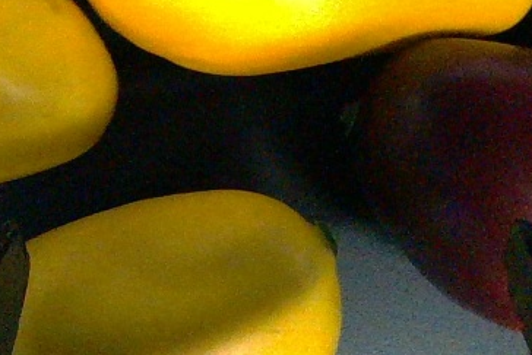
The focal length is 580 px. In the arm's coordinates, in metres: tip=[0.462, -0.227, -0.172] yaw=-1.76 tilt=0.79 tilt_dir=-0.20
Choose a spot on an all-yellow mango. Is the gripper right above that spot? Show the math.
All-yellow mango: at (176, 319)
Going straight down, the gripper lands at: (243, 240)
Offset right in the picture: about -0.012 m
Offset up in the picture: about -0.015 m
Picture right, in the arm's axes = (cos(yaw), sin(yaw)) = (cos(-1.76), sin(-1.76)) = (-0.188, -0.982)
Picture up, in the arm's axes = (-sin(yaw), cos(yaw)) = (0.982, -0.188)
Move = offset right * picture right + offset up * picture up = -0.012 * (-0.188, -0.982) + (-0.015) * (0.982, -0.188) = (-0.012, 0.015) m
Target = tip + move = (0.462, -0.227) + (-0.012, 0.015) = (0.450, -0.212) m
Distance to move = sqrt((-0.012)^2 + 0.015^2) = 0.019 m
Lined up (within 0.02 m)? 0.019 < 0.02, so yes
